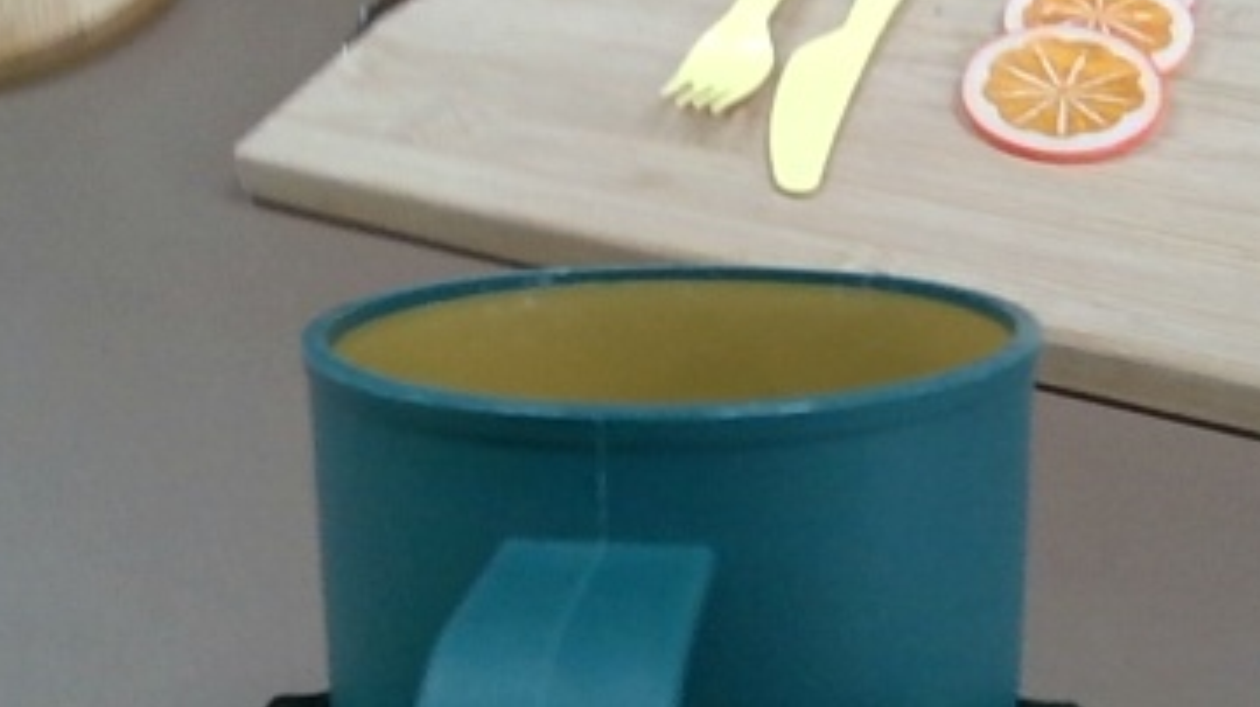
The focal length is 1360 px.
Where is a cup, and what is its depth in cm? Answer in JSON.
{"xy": [673, 533], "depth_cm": 11.3}
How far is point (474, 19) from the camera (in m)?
0.442
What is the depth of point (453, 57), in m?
0.423
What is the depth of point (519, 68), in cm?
41.8
